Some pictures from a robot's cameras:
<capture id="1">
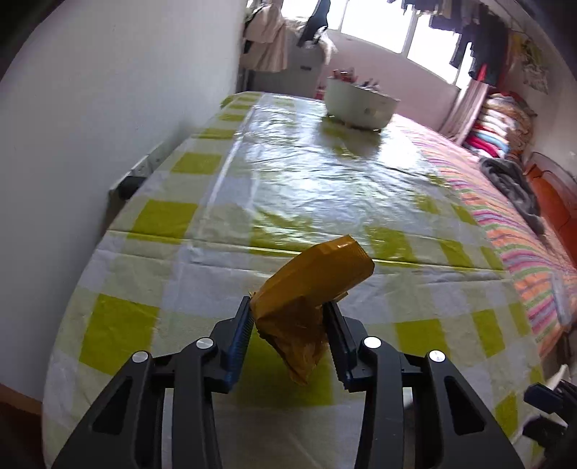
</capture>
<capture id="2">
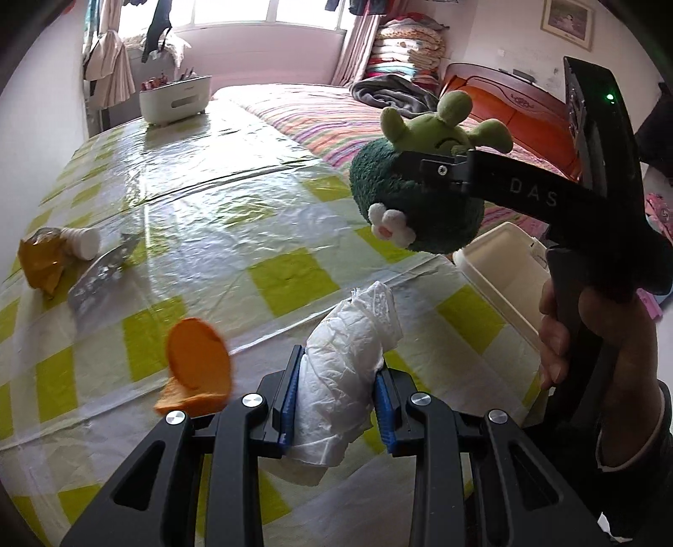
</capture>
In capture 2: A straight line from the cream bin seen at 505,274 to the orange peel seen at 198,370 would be 34 cm long.
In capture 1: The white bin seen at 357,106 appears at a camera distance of 45 cm.
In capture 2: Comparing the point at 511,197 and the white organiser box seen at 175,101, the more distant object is the white organiser box seen at 175,101.
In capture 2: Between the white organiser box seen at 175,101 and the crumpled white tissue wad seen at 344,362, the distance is 73 cm.
